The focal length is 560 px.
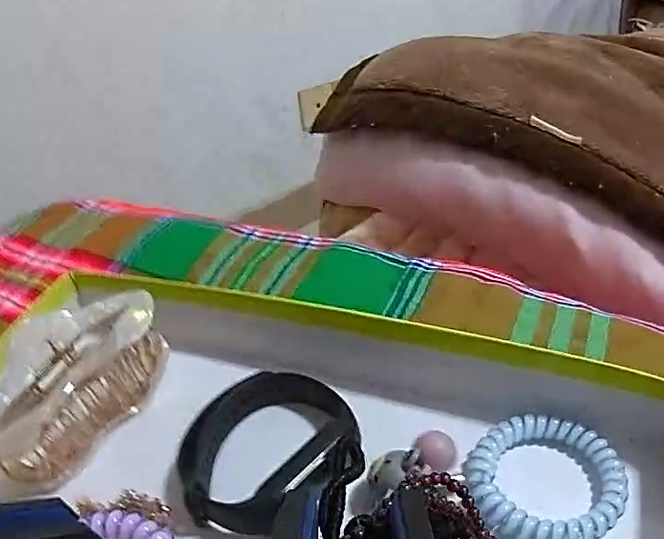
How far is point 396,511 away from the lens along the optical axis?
107 mm

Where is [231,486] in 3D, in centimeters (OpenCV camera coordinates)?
(-3.6, 7.5, 18.4)

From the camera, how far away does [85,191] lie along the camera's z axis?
36.66 inches

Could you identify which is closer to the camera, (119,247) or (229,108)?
(119,247)

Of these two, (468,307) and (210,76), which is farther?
(210,76)

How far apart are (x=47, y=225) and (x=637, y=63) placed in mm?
531

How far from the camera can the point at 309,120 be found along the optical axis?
119.4 centimetres

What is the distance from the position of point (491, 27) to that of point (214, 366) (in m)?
1.483

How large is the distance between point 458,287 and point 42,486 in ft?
0.643

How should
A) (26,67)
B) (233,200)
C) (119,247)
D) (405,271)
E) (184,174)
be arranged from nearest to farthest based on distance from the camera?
(405,271) → (119,247) → (26,67) → (184,174) → (233,200)

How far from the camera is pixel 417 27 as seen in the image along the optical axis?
126.8cm

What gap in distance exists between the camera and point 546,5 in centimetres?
153.5

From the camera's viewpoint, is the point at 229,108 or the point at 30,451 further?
the point at 229,108

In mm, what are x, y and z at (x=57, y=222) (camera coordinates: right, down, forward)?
(-196, -40, 369)

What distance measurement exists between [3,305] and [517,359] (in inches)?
11.31

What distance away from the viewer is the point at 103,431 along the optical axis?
8.07 inches

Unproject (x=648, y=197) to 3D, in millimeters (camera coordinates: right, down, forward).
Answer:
(199, -53, 317)

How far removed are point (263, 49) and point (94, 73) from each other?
338 mm

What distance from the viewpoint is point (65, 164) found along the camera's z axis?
0.887 m

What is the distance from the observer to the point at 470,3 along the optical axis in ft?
4.393

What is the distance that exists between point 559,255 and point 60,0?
32.87 inches

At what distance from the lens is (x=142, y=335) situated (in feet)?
0.685

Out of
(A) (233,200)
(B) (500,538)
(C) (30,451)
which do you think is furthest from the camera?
(A) (233,200)
